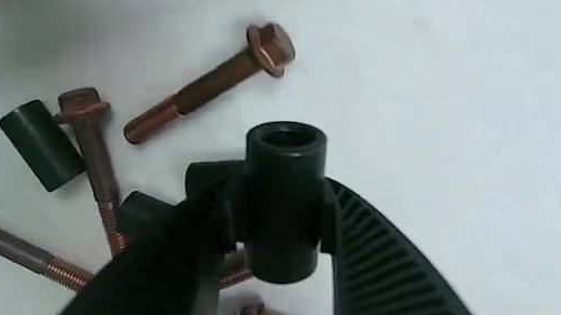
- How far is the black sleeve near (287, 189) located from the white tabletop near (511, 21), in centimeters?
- About 9.4 centimeters
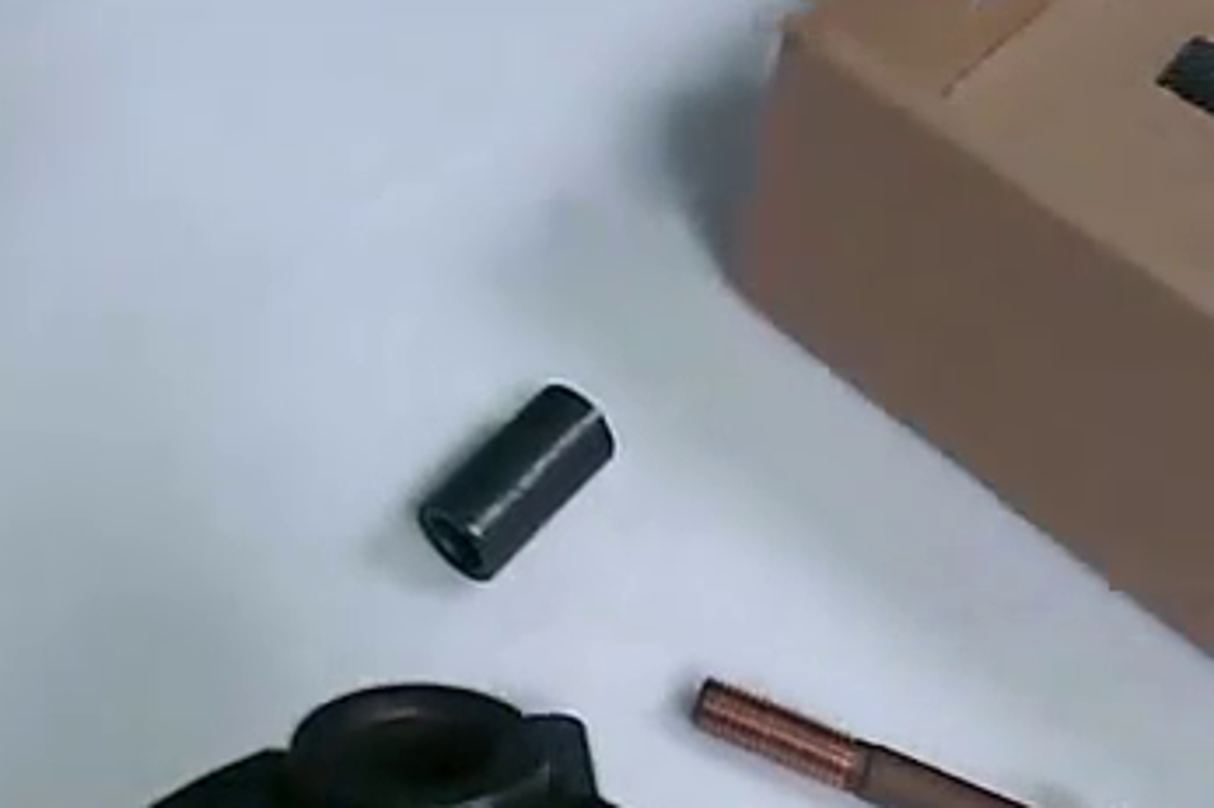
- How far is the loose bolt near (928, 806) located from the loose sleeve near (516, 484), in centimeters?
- About 8.4 centimeters
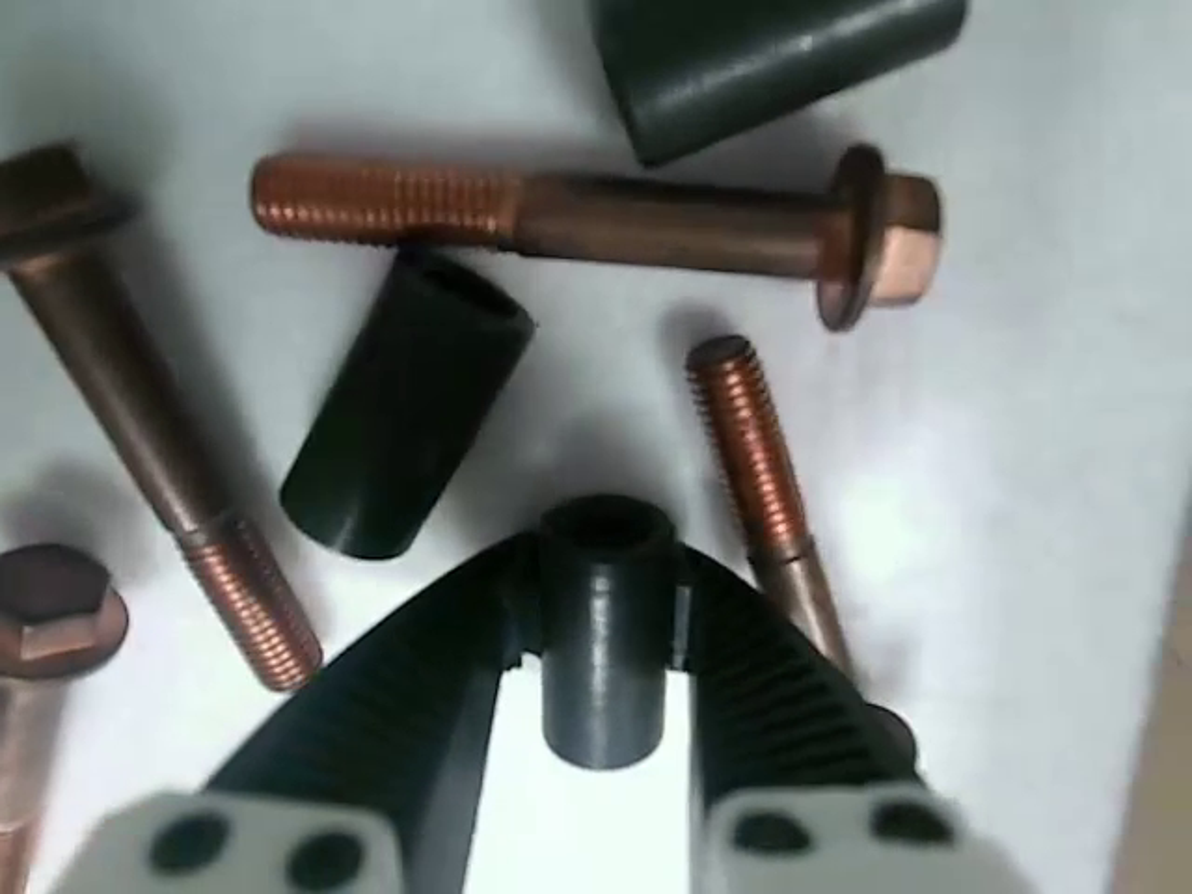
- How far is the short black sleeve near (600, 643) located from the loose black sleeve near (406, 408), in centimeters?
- About 3.8 centimeters
